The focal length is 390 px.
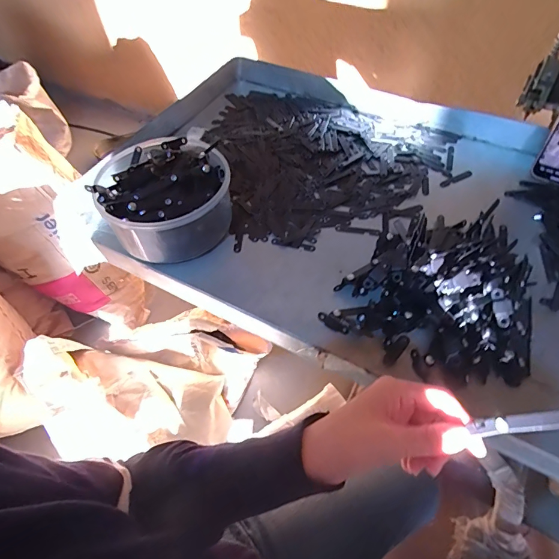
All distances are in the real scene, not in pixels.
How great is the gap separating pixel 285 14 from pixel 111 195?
49.43 inches

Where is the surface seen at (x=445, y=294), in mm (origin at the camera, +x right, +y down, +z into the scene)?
(153, 14, 362)

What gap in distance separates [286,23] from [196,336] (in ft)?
3.683

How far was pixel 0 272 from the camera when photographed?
1218 millimetres

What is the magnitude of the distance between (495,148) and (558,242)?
178mm

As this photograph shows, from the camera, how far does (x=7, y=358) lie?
1012mm

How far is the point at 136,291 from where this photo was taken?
1360 millimetres

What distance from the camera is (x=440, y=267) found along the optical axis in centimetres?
36.6

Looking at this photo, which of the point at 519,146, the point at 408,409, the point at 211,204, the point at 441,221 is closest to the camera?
the point at 408,409

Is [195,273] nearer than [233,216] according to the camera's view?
Yes

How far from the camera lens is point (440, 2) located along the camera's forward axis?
1120 mm

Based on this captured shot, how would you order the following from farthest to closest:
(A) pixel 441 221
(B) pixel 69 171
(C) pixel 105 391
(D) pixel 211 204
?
(B) pixel 69 171 > (C) pixel 105 391 > (A) pixel 441 221 > (D) pixel 211 204

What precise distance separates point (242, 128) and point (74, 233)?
0.789 metres

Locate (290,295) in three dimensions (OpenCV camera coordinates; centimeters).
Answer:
(1.2, 1.7, 41.7)

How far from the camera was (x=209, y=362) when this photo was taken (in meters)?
1.083

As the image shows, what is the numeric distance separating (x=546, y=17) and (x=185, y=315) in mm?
1202

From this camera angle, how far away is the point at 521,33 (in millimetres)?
1051

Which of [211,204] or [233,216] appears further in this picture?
[233,216]

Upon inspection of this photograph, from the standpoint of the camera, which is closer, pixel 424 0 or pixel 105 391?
pixel 105 391

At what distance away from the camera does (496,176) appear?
51.4 centimetres

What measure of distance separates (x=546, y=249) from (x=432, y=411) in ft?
0.948

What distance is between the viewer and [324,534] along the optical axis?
48.6 centimetres

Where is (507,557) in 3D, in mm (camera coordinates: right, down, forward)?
(476, 581, 822)
